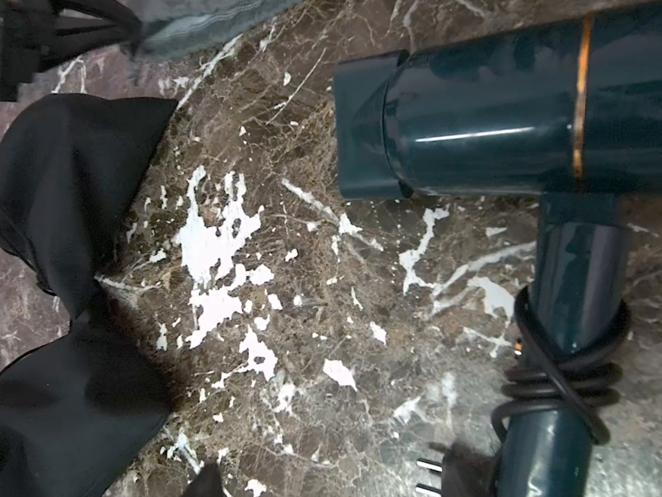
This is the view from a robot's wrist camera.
- Locate the black pouch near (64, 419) relative to the gripper fingertips. Express the answer as x, y, z in m on the camera axes x right, y down, z forward.
= (-0.201, 0.067, 0.213)
- what's the x/y/z offset of the dark teal hair dryer from the fingertips in m? camera axes: x right, y down, z forward
= (0.088, -0.097, 0.050)
